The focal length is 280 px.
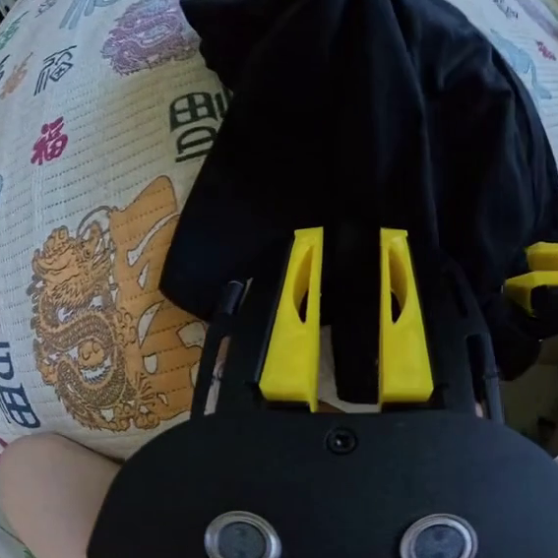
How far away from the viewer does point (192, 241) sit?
7.94 inches

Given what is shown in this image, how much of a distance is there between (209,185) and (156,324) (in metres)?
0.116

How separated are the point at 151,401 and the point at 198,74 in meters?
0.304

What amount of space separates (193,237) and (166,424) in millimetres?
150

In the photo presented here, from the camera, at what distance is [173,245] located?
20.2 centimetres

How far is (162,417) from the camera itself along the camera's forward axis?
214 millimetres

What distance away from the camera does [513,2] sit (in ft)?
0.760

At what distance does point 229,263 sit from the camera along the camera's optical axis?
0.201 m

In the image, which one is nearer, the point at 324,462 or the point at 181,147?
the point at 324,462

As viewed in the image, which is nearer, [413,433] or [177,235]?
[413,433]

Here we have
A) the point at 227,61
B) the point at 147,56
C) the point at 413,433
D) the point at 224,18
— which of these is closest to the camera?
the point at 413,433

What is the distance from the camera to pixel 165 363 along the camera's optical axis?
0.707 feet

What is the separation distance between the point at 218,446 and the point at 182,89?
11.56 inches

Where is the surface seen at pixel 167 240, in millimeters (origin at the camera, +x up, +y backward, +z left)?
(28, -221, 92)

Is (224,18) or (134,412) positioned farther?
(134,412)

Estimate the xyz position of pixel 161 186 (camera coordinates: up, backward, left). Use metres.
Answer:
(0.074, -0.225, 0.105)

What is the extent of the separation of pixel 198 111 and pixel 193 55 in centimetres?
8.3

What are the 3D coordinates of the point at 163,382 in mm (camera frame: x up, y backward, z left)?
(-85, -215, 95)

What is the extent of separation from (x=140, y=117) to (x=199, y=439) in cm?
28.4

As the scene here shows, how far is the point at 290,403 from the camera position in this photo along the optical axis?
70 mm

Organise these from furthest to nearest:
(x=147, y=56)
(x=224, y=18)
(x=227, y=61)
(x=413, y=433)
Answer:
1. (x=147, y=56)
2. (x=227, y=61)
3. (x=224, y=18)
4. (x=413, y=433)

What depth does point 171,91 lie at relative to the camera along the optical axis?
0.231 metres

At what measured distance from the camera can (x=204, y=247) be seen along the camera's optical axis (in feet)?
0.660
